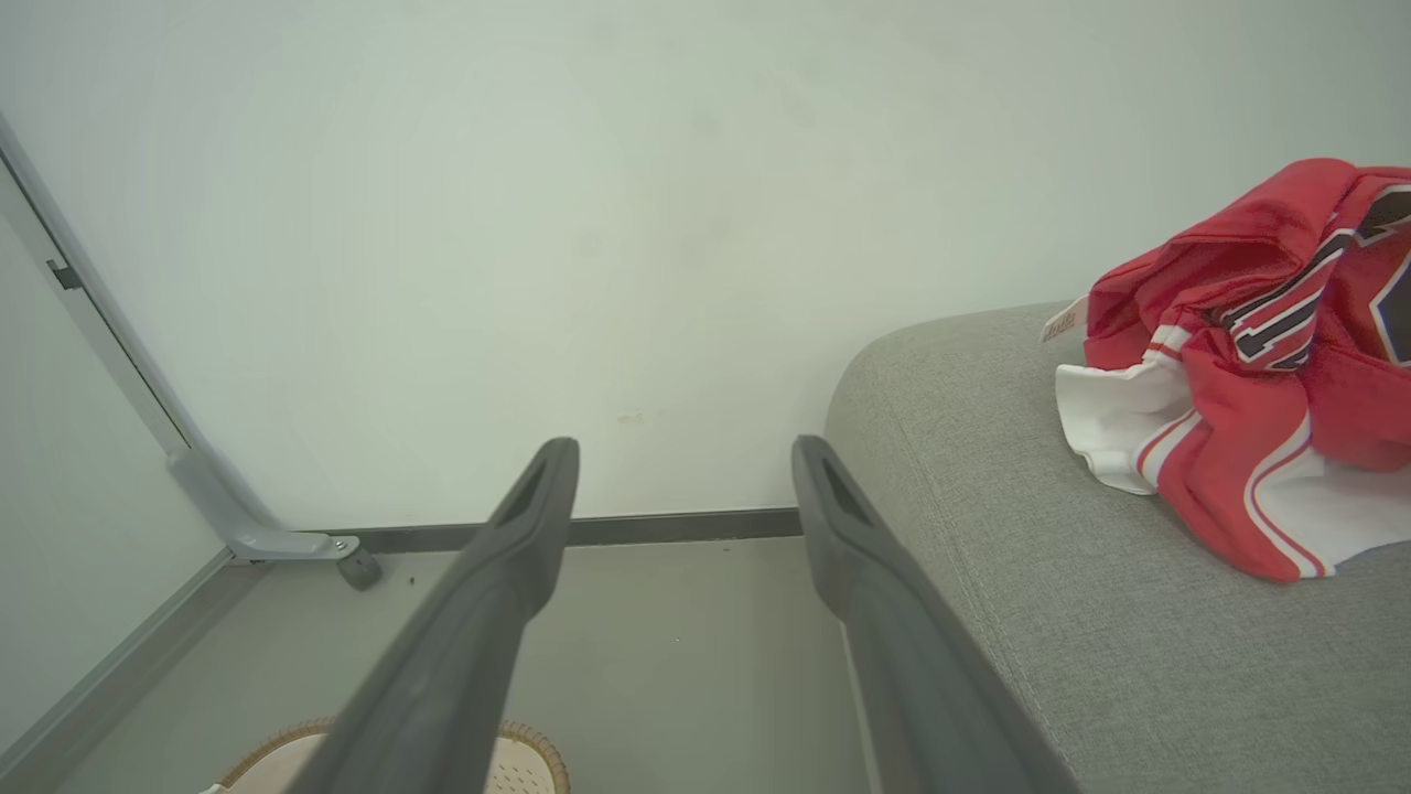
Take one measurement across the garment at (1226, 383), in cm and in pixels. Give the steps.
Physical size: about 15.0 cm
Edges: (1226, 207), (1226, 560)
Size in the image = 560 - 207 = 353 px
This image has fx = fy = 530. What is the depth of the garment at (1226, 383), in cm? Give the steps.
Depth = focal length * physical size / size in the image = 530 * 15.0 / 353 = 22.5 cm
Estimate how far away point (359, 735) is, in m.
0.056
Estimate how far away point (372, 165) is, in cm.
52.7
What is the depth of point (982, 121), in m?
0.462
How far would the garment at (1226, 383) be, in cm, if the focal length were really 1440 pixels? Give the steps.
Depth = focal length * physical size / size in the image = 1440 * 15.0 / 353 = 61.2 cm
